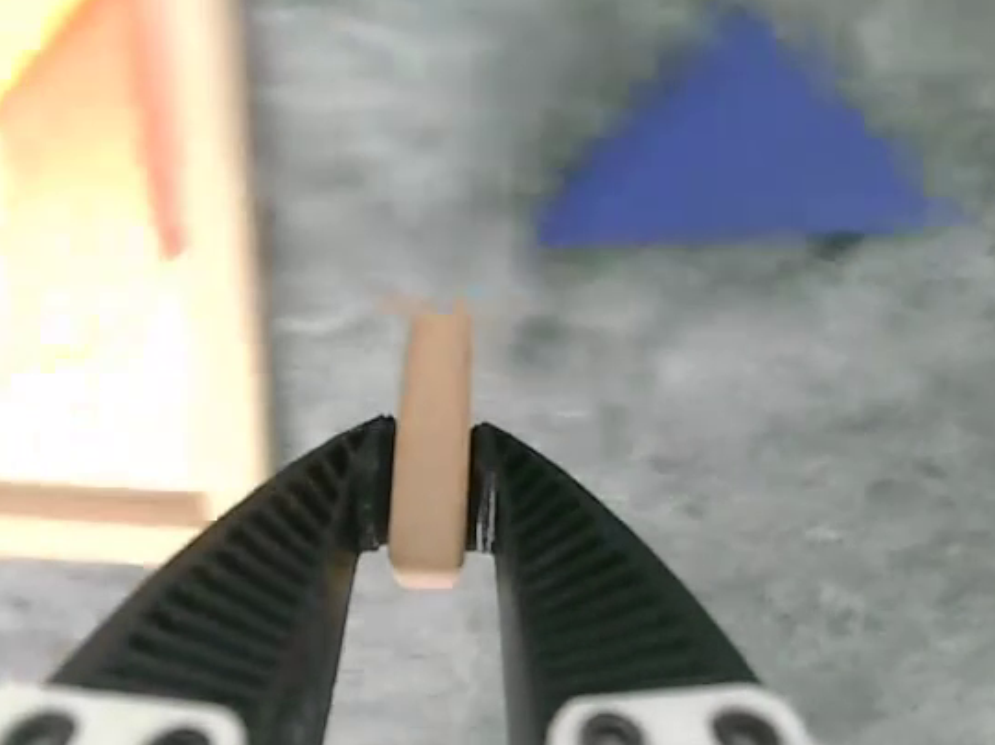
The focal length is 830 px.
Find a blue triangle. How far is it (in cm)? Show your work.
Location: (743, 153)
Edge pixels: (738, 13), (750, 239)
Size in pixels = sqrt((750 - 738)^2 + (239 - 13)^2) = 226 px
Physical size: about 3.5 cm
Distance from the camera = focal length * physical size / size in pixels = 830 * 3.5 / 226 = 12.9 cm
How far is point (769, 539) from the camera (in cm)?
16.8
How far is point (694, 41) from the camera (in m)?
0.130
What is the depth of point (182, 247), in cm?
14.0
